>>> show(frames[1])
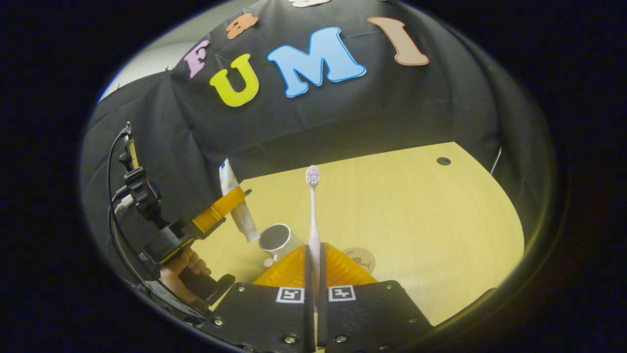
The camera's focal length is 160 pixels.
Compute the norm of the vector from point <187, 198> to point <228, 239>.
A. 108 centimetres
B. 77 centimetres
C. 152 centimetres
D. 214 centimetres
B. 77 centimetres
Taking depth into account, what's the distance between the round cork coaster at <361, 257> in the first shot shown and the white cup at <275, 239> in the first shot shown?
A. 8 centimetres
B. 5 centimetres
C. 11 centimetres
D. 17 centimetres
D. 17 centimetres
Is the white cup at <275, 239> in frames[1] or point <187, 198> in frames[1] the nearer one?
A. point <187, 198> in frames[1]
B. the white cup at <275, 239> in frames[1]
B. the white cup at <275, 239> in frames[1]
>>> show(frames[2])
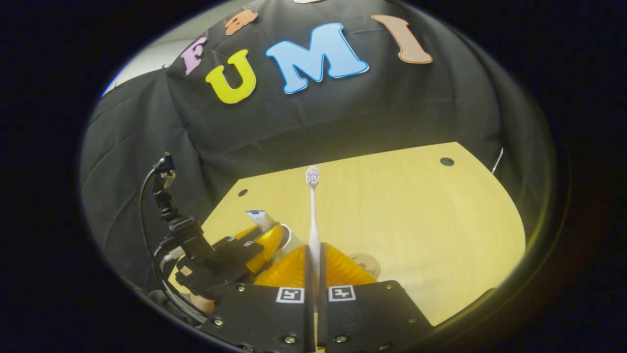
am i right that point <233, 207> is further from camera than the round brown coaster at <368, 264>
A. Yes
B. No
A. Yes
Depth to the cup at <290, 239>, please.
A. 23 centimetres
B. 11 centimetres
A. 23 centimetres
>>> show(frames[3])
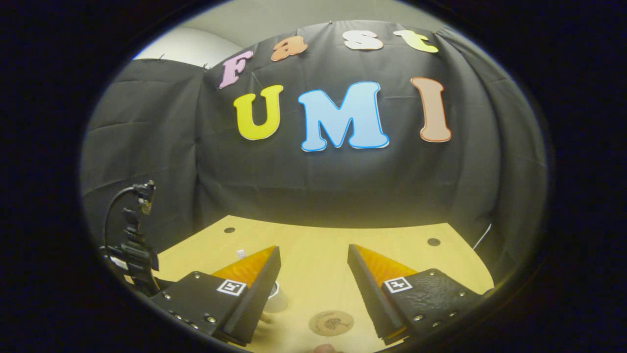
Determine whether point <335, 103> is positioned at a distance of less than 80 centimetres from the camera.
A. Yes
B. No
A. Yes
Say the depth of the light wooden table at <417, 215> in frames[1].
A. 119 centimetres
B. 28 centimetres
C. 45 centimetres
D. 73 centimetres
B. 28 centimetres
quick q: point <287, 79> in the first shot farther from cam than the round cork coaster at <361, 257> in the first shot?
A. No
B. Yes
B. Yes
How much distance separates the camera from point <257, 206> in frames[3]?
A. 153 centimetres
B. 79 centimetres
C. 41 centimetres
B. 79 centimetres
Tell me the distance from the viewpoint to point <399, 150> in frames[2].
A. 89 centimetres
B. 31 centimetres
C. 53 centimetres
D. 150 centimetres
C. 53 centimetres
